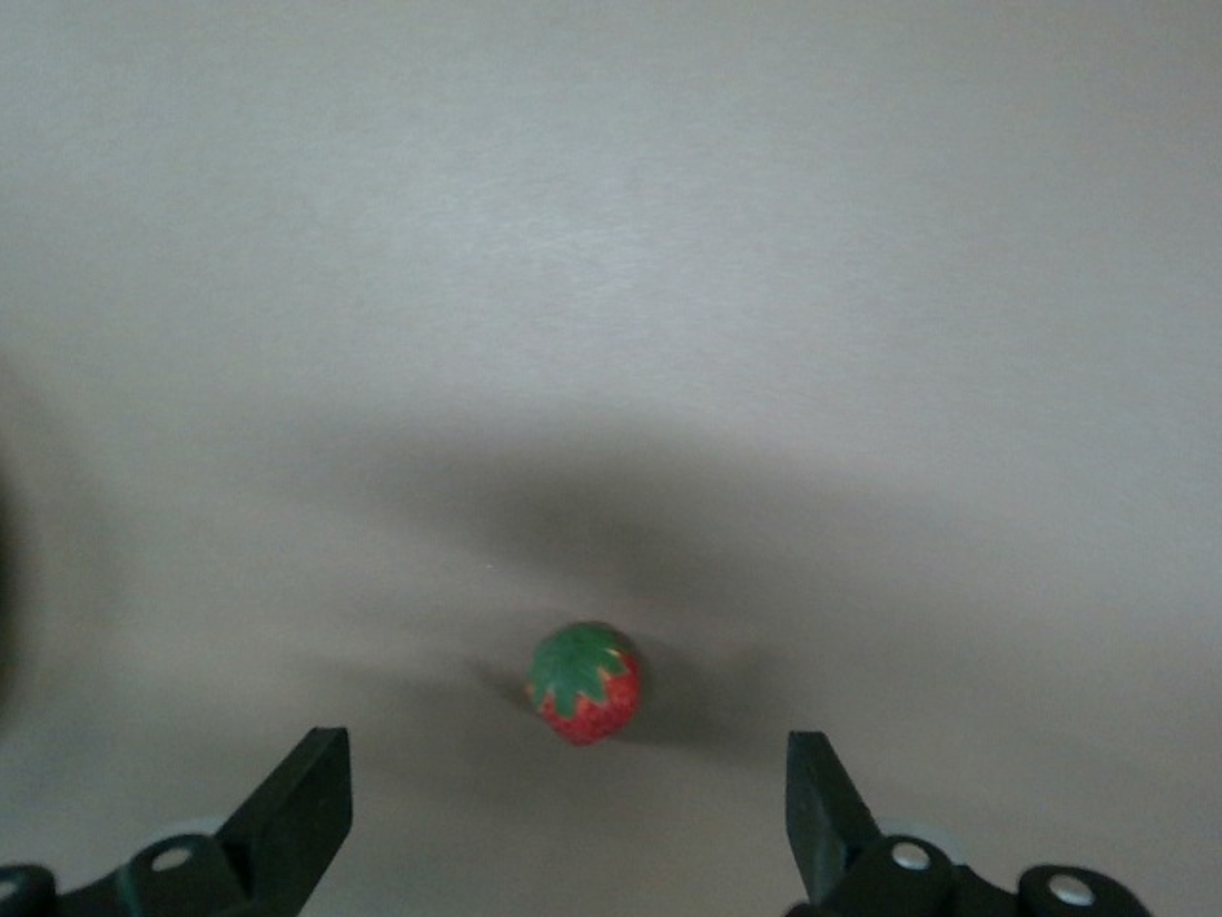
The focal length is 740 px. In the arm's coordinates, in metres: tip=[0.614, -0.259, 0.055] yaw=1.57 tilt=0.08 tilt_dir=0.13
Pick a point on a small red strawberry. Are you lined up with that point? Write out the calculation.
Small red strawberry: pixel (583, 688)
Going straight down, the gripper lands at: (578, 664)
Offset right in the image ≈ 0.002 m
Offset up in the image ≈ -0.006 m
Image right, in the arm's axes = (cos(yaw), sin(yaw)) = (cos(1.57), sin(1.57)) = (0.001, 1.000)
Image up, in the arm's axes = (-sin(yaw), cos(yaw)) = (-1.000, 0.001)
Move = offset right * image right + offset up * image up = 0.002 * (0.001, 1.000) + (-0.006) * (-1.000, 0.001) = (0.006, 0.002) m
Target = tip + move = (0.614, -0.259) + (0.006, 0.002) = (0.620, -0.257) m
Distance to move = sqrt(0.006^2 + 0.002^2) = 0.006 m
Lined up (within 0.02 m)? 0.006 < 0.02, so yes
